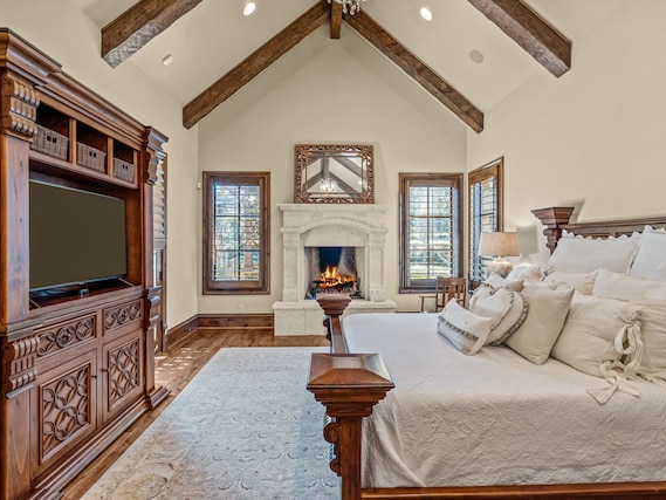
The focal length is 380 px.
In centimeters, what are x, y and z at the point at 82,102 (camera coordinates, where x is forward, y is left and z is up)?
(219, 143, 84)

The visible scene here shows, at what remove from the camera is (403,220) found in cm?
578

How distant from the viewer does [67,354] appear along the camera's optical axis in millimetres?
2110

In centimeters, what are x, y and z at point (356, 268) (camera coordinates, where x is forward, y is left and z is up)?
(602, -38, -30)

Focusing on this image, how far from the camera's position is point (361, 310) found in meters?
5.44

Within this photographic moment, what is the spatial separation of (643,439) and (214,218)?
5.37 m

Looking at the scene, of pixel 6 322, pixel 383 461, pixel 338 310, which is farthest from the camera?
pixel 338 310

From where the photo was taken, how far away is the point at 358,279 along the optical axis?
5968 mm

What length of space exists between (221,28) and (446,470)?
452cm

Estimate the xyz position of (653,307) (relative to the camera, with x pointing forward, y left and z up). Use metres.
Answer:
(1.61, -1.40, -0.25)

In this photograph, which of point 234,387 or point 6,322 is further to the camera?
point 234,387

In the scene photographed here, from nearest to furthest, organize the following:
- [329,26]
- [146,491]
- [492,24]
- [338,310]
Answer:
[146,491] < [338,310] < [492,24] < [329,26]

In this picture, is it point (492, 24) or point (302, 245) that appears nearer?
point (492, 24)

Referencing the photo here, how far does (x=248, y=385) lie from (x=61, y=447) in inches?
59.1

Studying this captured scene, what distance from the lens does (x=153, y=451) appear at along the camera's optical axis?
234 cm

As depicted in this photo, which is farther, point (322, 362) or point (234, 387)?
point (234, 387)

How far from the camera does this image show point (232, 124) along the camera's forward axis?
5671 millimetres

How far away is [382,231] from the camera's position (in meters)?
5.57

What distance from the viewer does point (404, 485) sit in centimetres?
133

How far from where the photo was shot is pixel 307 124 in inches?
223

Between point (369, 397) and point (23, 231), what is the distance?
5.72 ft

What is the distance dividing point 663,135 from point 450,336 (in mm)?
2026

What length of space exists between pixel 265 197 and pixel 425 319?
11.8 feet
